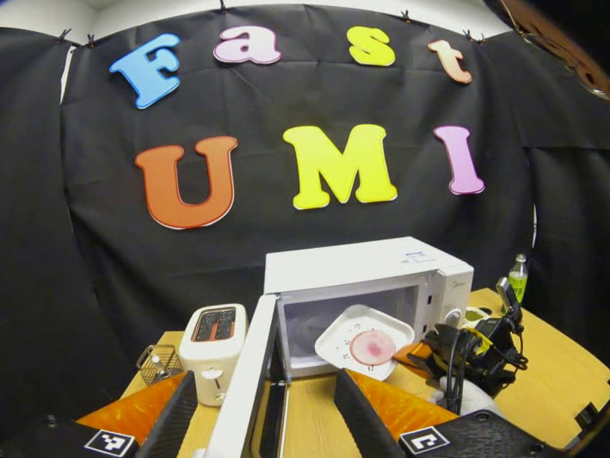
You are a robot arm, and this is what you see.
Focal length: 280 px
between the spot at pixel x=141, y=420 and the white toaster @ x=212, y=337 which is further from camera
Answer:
The white toaster @ x=212, y=337.
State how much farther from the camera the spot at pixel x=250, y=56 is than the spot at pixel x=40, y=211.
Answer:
About 242 mm.
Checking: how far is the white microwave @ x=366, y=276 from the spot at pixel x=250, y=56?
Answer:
About 883 mm.
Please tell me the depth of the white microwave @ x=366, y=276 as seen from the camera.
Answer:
About 489 mm.
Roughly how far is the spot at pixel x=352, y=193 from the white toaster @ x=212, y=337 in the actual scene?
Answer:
About 647 mm.
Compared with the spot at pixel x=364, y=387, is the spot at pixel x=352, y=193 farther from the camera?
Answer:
Yes.
